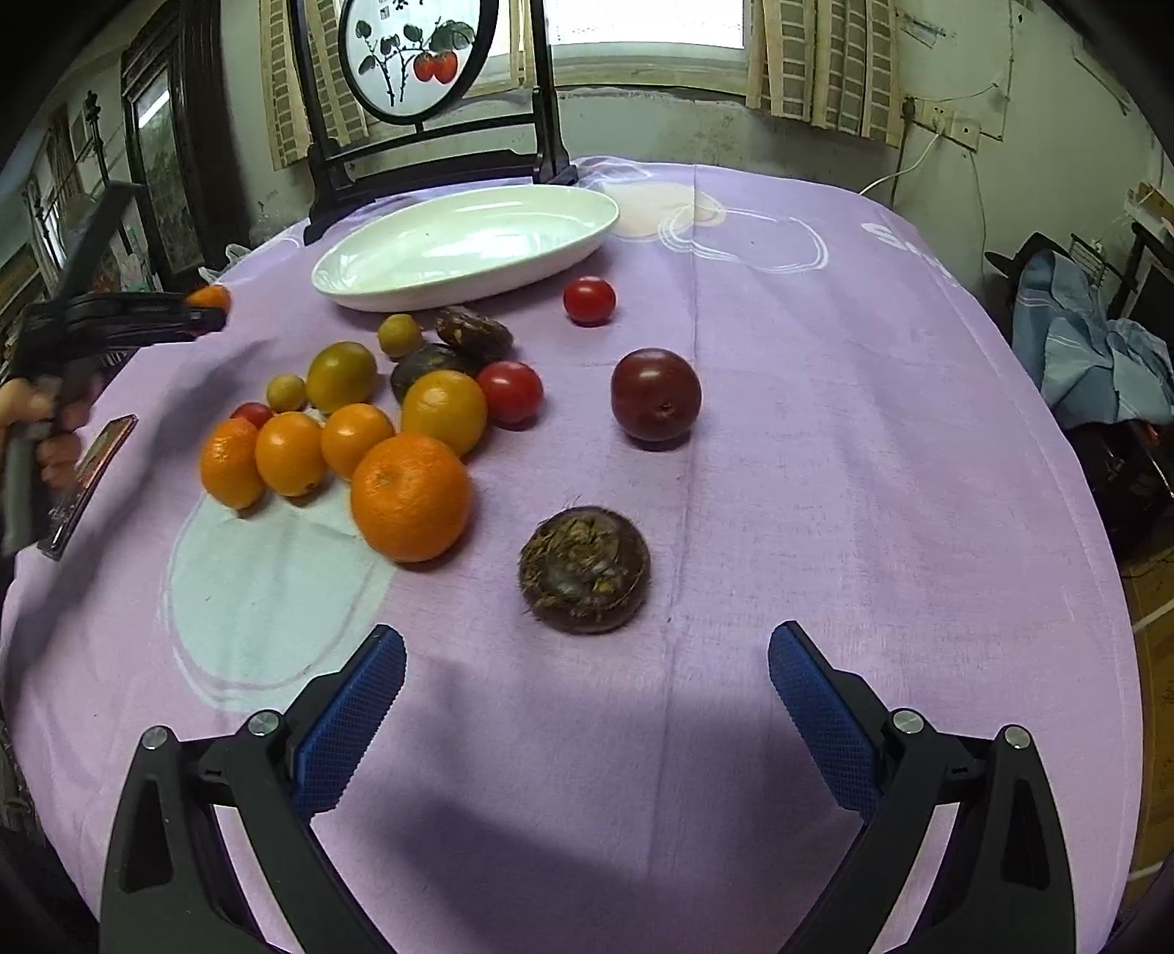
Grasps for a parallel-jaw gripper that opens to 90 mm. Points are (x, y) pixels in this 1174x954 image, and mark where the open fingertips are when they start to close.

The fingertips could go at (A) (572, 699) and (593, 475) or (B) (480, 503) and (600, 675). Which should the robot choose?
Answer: A

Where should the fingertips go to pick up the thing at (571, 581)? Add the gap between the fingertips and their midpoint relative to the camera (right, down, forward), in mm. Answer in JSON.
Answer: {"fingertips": [[488, 589], [681, 557]], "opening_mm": 65, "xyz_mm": [-2, 24, 146]}

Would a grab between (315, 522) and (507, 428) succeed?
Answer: No

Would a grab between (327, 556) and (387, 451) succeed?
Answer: No

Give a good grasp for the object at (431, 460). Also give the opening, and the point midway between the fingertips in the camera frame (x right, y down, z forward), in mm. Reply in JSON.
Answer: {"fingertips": [[349, 564], [493, 469]], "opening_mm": 66, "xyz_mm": [-62, 6, 159]}

